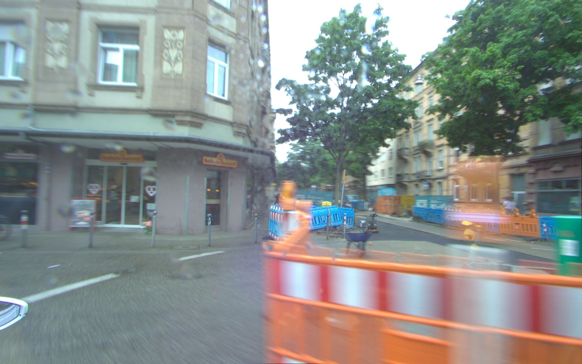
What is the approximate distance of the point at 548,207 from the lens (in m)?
20.3

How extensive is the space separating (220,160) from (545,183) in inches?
910

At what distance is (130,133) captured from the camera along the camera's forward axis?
10.6 m

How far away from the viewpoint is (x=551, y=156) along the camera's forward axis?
20051mm

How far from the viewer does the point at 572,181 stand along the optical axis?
21698 mm

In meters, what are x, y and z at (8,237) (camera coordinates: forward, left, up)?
(8.78, 8.35, -1.40)

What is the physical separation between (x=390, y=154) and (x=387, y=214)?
68.8 ft

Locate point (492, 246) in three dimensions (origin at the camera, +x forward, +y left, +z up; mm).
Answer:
(10731, -7252, -2044)

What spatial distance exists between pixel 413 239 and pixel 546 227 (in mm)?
6061

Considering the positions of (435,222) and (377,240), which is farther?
(435,222)

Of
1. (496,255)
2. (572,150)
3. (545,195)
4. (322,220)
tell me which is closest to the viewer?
(496,255)

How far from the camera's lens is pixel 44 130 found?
33.0 ft

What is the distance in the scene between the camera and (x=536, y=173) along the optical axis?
839 inches

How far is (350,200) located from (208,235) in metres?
44.5

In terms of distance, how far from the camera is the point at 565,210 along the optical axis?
19.2 meters

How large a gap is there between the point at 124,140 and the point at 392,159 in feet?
147

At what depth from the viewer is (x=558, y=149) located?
64.3 ft

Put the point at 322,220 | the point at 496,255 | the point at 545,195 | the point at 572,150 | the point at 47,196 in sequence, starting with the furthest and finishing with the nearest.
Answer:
the point at 545,195 > the point at 572,150 > the point at 322,220 > the point at 47,196 > the point at 496,255

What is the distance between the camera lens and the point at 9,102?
10434 millimetres

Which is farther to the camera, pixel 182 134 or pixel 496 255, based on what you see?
pixel 182 134

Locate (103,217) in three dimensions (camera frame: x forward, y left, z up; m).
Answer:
(11.00, 6.94, -1.05)

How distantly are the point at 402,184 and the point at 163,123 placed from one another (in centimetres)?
3916
